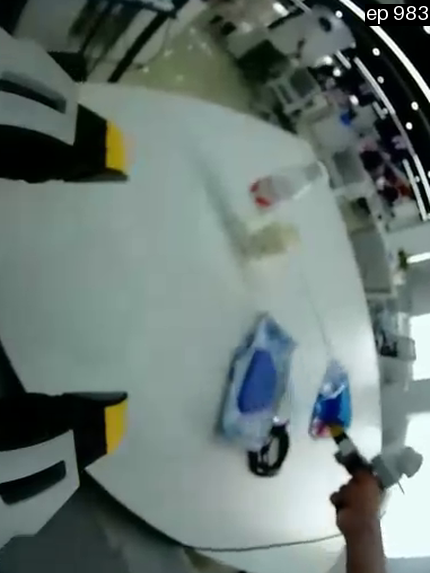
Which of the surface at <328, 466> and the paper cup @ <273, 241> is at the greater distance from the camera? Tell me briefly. The surface at <328, 466>, I'd say.
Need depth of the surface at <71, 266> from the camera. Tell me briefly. Maybe 8.3 inches.
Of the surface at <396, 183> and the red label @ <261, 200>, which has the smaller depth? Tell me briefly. The red label @ <261, 200> is in front.
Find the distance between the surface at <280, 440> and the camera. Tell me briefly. 14.6 inches or so.
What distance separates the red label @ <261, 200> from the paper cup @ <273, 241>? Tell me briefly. Approximately 2.6 inches.
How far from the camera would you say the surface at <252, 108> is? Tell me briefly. Depth: 88.4 inches.
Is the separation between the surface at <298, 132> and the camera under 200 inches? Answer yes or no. yes
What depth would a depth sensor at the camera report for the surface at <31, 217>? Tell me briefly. Maybe 7.2 inches.
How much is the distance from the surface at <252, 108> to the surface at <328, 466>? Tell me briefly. They're about 124.8 inches apart.
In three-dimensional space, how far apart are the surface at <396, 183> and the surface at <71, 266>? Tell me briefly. Looks like 232.3 inches.
